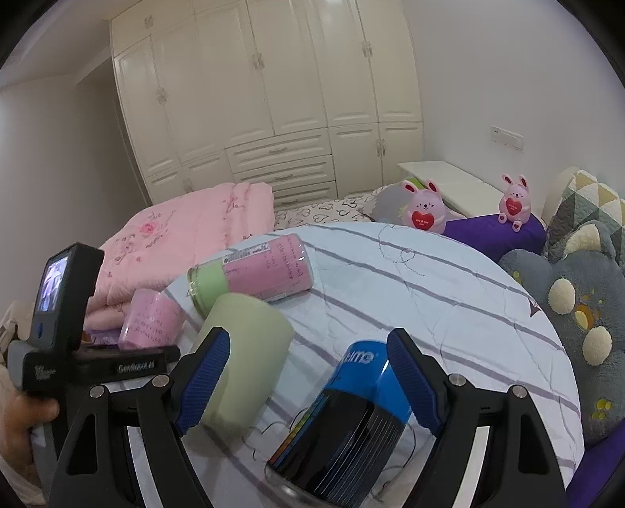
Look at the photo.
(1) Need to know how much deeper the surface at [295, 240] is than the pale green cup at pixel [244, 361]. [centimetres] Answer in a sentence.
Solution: The additional distance from the camera to the surface at [295, 240], beyond the pale green cup at pixel [244, 361], is 10.8 centimeters.
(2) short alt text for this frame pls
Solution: Gripper over cloth-covered table in a bedroom
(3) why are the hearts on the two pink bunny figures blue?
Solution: They aren't blue, the hearts on both bunny figures are red.
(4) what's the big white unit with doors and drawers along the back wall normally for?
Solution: It's normally used for storing clothes, bedding and other household things.
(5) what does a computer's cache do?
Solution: It keeps recently or frequently used data close at hand so it can be accessed faster.
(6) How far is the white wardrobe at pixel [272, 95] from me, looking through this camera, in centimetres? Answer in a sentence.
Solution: From the lens, the white wardrobe at pixel [272, 95] is about 145.8 centimeters away.
